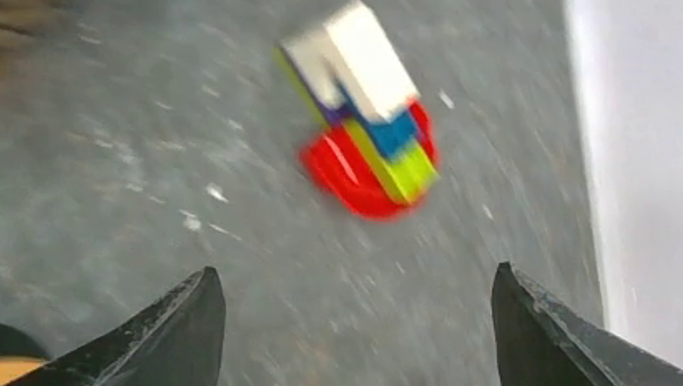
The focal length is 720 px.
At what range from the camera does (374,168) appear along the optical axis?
1.594ft

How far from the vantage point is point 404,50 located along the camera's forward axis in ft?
1.781

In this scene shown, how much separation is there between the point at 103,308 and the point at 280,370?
0.127 m

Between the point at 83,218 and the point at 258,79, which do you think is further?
the point at 258,79

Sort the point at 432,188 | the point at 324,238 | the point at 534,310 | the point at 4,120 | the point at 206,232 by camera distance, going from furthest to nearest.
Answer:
the point at 432,188 > the point at 324,238 > the point at 206,232 > the point at 4,120 > the point at 534,310

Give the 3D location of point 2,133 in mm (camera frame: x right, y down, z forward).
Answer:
(-186, -32, 402)

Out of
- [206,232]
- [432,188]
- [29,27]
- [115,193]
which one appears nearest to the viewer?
[29,27]

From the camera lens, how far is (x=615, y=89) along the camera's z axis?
2.084 ft

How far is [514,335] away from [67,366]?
0.075 m

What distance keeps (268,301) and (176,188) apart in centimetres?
9.8

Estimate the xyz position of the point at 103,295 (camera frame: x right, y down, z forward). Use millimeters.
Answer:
(-140, 61, 429)

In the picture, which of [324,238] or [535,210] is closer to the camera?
[324,238]

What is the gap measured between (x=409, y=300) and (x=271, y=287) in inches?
4.59

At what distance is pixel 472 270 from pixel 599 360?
49.0 cm

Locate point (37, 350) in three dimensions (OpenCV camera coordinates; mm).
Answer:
(-170, 88, 407)

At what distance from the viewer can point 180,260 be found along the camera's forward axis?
1.487ft

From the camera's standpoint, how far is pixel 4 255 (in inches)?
15.82

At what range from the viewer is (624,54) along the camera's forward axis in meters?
0.624

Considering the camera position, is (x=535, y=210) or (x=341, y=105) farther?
(x=535, y=210)

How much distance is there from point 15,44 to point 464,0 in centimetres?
38.4

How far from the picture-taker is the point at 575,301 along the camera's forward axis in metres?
0.640

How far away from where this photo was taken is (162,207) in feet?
1.469

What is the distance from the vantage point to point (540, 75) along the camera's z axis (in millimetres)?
617
